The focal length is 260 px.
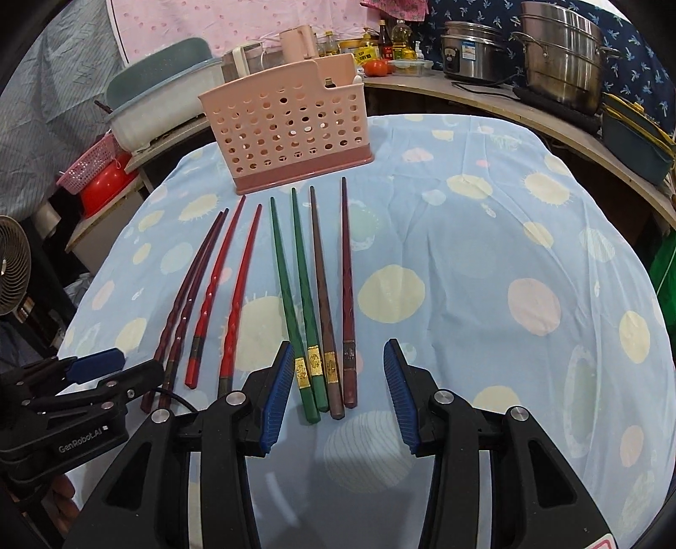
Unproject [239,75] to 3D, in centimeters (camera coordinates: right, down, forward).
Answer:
(-35.1, -73.2, 65.2)

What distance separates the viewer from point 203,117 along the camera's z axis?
0.62 m

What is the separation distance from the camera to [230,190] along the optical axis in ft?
1.08

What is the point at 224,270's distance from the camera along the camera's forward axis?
0.726ft

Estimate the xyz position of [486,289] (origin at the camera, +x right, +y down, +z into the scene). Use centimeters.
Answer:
(10.3, 0.4, 16.4)

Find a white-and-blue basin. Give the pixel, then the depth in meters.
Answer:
[165,97], 0.483 meters

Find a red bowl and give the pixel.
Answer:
[102,182]

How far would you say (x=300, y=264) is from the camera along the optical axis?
0.21 m

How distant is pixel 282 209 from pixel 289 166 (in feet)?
0.22

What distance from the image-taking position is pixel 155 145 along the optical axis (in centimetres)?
54.4

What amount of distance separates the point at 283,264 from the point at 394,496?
0.18 meters

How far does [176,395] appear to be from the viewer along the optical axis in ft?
0.47

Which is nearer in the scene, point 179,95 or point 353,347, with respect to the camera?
point 353,347

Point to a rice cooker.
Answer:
(473, 51)

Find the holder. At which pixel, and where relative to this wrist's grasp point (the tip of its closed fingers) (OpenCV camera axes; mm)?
(287, 127), offset (-60, -214, 125)

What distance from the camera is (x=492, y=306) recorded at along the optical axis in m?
0.15

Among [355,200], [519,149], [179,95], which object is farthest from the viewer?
[179,95]

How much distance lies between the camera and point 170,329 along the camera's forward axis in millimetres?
185

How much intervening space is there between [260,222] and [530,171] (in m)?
0.34

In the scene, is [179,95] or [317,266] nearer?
[317,266]

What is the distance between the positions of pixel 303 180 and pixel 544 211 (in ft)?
0.92
